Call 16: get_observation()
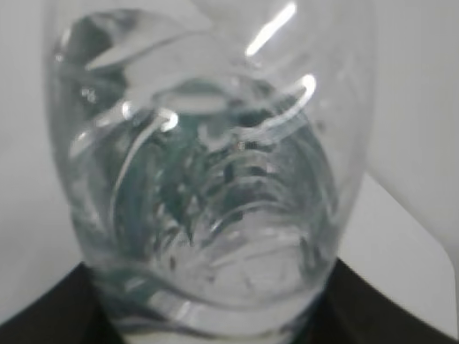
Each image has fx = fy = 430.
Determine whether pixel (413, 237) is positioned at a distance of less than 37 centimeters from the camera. No
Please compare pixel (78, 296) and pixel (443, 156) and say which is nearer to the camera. pixel (78, 296)
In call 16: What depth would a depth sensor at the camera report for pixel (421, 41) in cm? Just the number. 42.9
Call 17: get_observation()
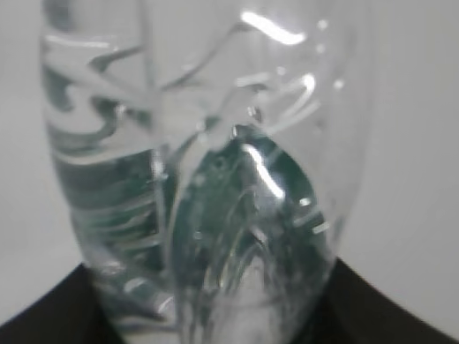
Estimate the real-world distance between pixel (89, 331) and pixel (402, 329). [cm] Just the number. 5.0
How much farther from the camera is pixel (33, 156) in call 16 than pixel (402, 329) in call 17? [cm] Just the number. 18.7
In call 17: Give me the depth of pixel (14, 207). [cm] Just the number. 26.4
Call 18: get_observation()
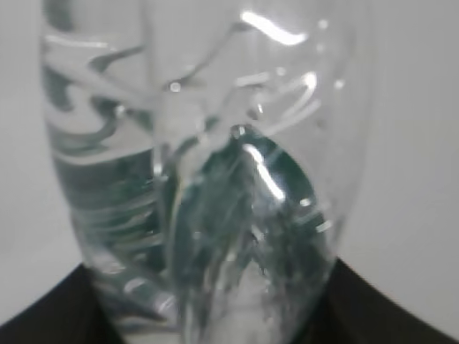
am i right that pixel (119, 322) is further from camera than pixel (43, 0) No
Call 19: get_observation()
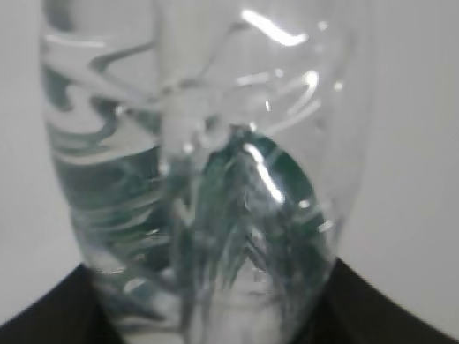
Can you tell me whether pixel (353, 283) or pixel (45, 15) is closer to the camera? pixel (353, 283)
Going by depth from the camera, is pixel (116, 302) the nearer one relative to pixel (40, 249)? Yes
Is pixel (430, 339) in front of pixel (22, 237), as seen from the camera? Yes
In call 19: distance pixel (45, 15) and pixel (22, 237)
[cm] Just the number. 15.1
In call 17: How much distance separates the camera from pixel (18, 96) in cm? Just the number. 26.0
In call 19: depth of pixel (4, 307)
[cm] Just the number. 27.7
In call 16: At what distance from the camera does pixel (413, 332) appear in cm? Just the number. 7.1
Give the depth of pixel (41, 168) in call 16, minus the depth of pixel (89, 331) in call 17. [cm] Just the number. 18.6
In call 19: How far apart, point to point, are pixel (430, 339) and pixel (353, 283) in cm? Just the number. 1.9
